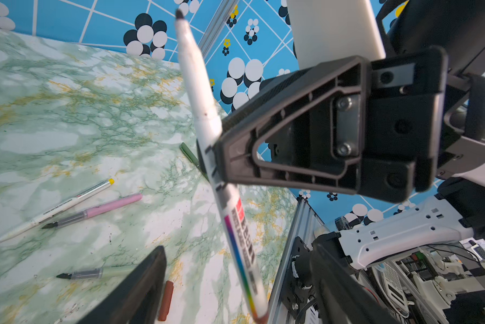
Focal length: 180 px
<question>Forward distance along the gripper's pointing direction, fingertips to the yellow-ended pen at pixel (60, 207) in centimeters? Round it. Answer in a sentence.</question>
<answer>That'd be 13 cm.</answer>
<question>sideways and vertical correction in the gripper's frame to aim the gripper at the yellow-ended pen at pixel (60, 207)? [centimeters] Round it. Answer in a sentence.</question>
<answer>To center the yellow-ended pen at pixel (60, 207) on the tool axis, the gripper moves 24 cm to the left and 9 cm down.</answer>
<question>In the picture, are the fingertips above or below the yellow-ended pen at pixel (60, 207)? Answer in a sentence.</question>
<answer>The fingertips appear below the yellow-ended pen at pixel (60, 207) in the picture.</answer>
